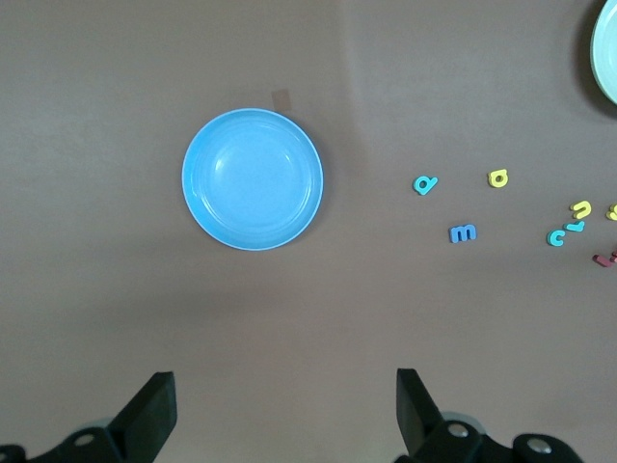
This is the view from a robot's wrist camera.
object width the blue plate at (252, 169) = 19.6 cm
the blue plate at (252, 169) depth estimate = 54.0 cm
